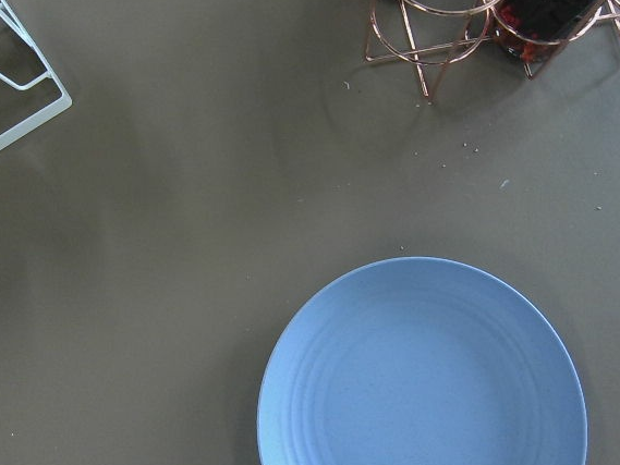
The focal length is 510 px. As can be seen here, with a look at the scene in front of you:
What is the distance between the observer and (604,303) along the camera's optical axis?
38.2 centimetres

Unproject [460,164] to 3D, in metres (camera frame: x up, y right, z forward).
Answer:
(0.054, 0.121, 0.404)

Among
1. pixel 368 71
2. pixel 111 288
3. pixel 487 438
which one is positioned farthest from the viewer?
pixel 368 71

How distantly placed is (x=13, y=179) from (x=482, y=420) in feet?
1.32

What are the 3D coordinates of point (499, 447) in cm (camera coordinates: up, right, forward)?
(-15.5, 13.7, 36.0)

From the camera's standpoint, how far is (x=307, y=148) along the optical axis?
408 mm

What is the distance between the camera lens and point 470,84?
41.7cm

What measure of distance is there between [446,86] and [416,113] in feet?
0.12

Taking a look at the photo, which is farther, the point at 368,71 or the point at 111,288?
the point at 368,71

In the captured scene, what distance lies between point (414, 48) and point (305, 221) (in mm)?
172

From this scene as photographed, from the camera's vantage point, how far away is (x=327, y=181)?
0.40 m

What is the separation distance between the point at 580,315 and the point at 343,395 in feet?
0.62

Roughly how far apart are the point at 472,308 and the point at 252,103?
0.24m

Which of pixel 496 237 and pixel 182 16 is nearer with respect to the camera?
pixel 496 237

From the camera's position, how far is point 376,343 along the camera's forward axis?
376mm

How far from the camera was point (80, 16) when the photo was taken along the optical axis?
43.3cm

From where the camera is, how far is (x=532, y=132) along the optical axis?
408 millimetres

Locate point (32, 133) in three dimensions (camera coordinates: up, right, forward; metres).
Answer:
(0.080, -0.223, 0.413)

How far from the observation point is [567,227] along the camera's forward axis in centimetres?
39.3

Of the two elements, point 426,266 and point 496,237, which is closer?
point 426,266

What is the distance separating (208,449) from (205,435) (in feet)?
0.03

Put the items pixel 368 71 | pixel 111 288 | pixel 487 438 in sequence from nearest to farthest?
pixel 487 438 < pixel 111 288 < pixel 368 71

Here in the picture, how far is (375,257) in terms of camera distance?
1.287 feet
